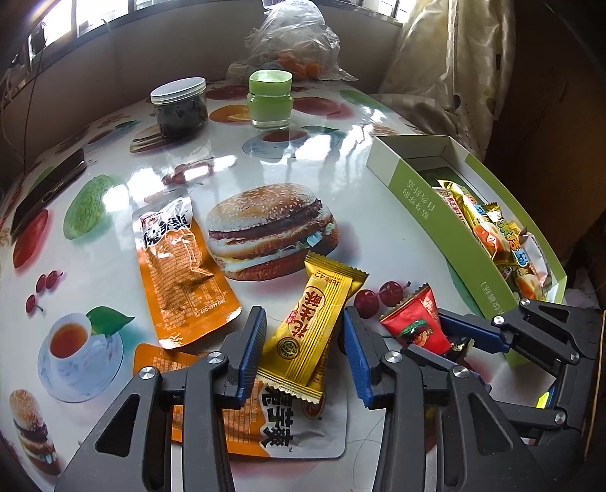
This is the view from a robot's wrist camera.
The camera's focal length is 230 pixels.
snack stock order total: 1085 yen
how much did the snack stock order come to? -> 1085 yen
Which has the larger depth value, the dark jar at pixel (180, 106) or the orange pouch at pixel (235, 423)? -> dark jar
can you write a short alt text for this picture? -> robot grippers reach over a food-print table scattered with wrapped snacks, jars and an open box.
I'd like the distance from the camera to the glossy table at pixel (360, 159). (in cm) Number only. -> 22.7
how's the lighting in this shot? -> bright daylight comes from the windows at the back and leaves shiny glare on the tabletop.
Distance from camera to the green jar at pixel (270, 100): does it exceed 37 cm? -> no
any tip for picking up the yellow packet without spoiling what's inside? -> grip it gently, don't crush it
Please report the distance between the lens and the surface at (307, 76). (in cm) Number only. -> 36.1
